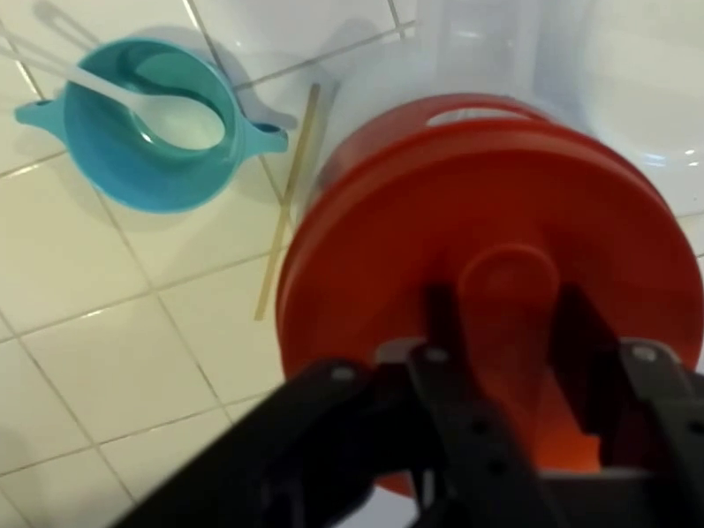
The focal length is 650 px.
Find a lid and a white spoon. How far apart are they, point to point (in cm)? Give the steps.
Lid: at (495, 207), depth ≈ 15.7 cm
White spoon: at (185, 123), depth ≈ 39.5 cm
Gap in the image plane ≈ 16.5 cm
Depth gap = 39.5 − 15.7 = 23.8 cm
Straight-line distance = √(gap in the image plane² + depth gap²) = √(16.5² + 23.8²) = 29.0 cm
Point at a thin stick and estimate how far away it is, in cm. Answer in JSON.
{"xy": [314, 90], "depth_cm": 40.8}
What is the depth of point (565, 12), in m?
0.380
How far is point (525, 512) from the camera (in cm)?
7.8
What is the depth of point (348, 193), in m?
0.158
